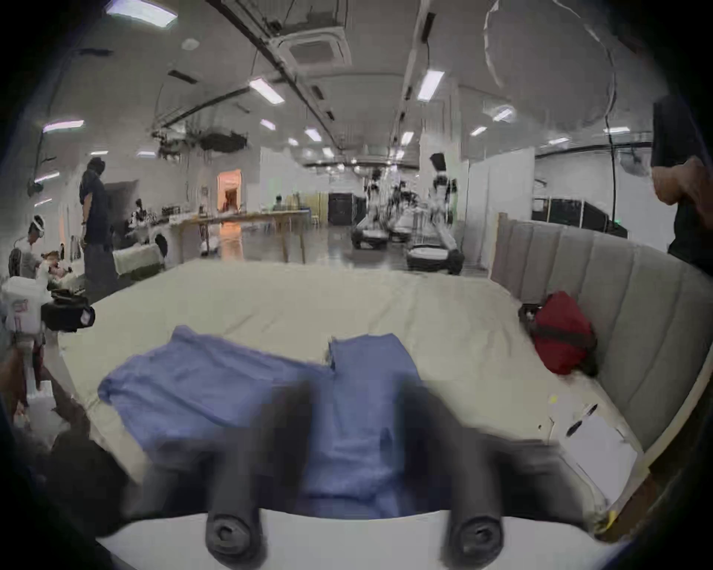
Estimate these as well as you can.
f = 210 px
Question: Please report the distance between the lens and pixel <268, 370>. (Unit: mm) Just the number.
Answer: 374

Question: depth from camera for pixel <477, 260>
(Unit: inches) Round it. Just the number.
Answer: 122

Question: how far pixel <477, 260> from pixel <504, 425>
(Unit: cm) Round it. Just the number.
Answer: 339

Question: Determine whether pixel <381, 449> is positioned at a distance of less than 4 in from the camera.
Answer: No.

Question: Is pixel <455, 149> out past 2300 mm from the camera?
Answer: Yes.

